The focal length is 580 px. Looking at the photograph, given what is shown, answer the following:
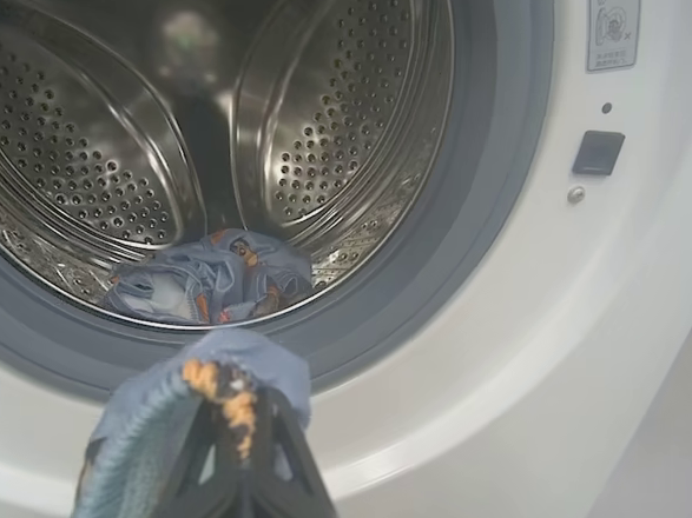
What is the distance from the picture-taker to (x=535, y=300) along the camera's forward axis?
35.3cm

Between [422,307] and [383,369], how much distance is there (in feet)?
0.15

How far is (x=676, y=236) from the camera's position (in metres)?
0.34

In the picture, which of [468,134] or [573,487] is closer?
[468,134]

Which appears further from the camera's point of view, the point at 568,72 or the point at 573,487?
the point at 573,487

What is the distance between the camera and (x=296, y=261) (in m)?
0.38

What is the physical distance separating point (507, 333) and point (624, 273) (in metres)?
0.07

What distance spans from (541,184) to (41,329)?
282 millimetres

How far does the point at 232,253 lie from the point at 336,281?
69mm

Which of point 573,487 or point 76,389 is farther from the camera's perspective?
point 573,487

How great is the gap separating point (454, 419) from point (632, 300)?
123mm

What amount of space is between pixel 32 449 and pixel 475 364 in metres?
0.28

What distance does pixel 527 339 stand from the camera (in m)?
0.36

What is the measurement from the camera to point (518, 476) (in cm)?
39.7

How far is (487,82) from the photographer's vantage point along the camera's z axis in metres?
0.30

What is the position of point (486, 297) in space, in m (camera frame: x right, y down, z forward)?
(0.081, 0.024, 0.348)

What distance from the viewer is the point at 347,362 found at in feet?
1.12

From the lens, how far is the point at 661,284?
1.142 feet

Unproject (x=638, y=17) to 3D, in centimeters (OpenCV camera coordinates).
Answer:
(13.3, -11.0, 29.7)

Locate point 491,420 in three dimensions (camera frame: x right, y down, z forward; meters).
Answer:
(0.092, 0.103, 0.366)

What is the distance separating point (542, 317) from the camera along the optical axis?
357mm
